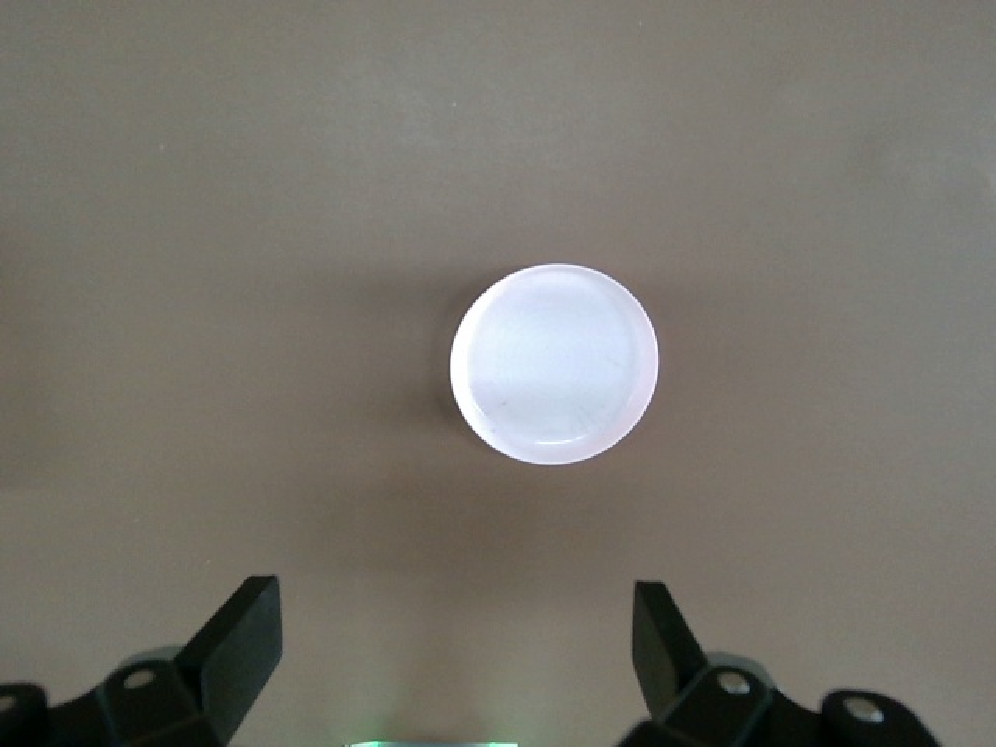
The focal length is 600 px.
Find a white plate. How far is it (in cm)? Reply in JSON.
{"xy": [554, 349], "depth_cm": 54.7}
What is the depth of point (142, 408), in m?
0.55
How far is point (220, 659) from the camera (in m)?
0.12
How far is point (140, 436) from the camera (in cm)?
55.3
